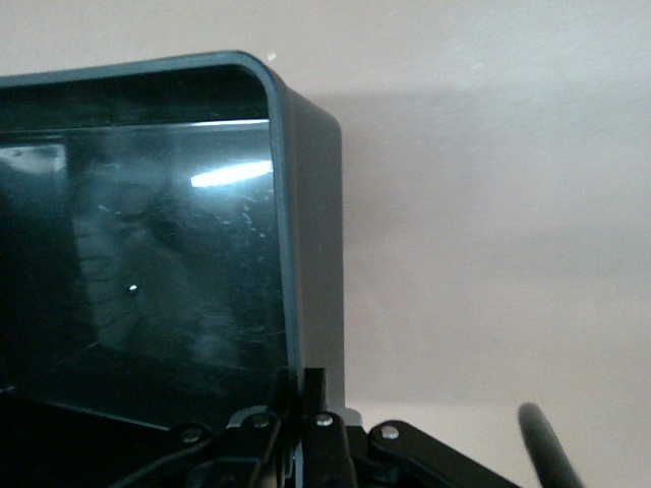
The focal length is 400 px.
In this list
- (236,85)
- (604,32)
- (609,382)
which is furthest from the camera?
(609,382)

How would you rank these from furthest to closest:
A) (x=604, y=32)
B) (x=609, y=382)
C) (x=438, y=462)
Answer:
(x=609, y=382)
(x=604, y=32)
(x=438, y=462)

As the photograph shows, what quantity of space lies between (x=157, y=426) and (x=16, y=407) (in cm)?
10.6

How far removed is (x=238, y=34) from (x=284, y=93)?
193 mm

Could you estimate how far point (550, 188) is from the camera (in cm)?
28.3

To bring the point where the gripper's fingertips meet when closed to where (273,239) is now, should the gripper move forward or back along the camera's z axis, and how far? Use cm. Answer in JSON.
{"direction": "forward", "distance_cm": 7.0}

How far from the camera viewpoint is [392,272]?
0.32 metres

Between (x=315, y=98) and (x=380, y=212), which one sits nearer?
(x=315, y=98)

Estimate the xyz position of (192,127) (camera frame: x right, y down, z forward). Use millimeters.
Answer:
(-79, -69, 228)

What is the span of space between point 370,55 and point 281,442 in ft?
0.81

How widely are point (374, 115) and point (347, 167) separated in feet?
0.14

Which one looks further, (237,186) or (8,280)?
(8,280)

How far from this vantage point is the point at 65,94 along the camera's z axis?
0.494ft

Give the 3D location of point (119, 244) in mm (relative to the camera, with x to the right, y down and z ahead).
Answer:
(-142, -1, 266)

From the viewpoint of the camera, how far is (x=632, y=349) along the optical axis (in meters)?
0.31

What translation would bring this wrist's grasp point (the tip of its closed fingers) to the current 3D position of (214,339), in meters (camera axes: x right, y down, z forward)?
(-0.066, 0.003, 0.100)

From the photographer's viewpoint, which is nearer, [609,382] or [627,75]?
[627,75]

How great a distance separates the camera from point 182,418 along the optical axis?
0.28 m

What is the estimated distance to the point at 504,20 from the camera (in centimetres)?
25.5

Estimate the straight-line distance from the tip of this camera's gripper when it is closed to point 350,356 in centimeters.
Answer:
18.0

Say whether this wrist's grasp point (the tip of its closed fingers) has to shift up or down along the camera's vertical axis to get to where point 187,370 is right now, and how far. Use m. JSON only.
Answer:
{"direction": "down", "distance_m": 0.028}

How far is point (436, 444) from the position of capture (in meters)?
0.10

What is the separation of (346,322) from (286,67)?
0.663 ft

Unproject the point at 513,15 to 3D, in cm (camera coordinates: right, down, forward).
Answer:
(12.0, -15.0, 25.3)

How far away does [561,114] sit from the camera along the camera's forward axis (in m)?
0.27

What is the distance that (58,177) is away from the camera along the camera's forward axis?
0.26m

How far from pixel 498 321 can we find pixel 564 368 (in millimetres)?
71
